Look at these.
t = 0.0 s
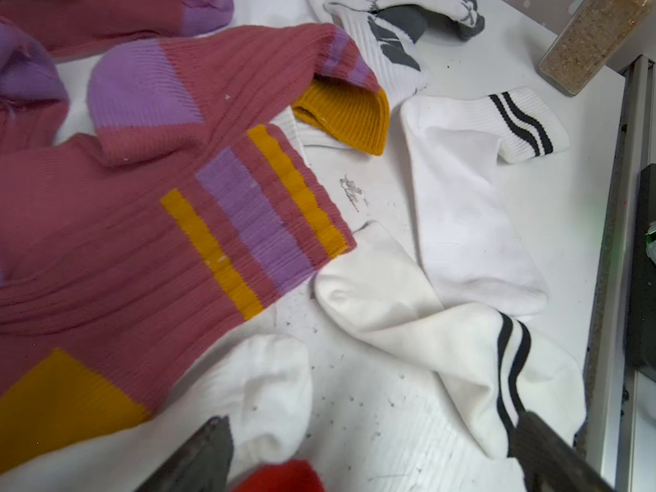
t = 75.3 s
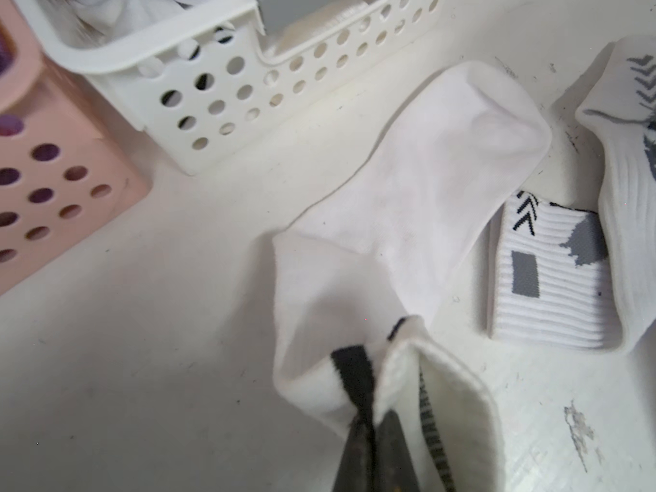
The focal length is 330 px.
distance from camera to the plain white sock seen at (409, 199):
173 mm
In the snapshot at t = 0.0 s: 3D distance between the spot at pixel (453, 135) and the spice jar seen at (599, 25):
184 mm
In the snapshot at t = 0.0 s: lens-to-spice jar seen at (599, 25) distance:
258 mm
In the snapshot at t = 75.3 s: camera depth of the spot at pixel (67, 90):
128 mm
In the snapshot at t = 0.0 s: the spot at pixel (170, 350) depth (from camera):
153 mm
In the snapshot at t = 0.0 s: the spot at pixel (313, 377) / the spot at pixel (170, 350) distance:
65 mm
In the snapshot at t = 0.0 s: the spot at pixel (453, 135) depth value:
230 mm
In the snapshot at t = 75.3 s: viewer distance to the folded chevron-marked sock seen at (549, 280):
151 mm
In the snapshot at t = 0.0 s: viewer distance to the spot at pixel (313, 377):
164 mm
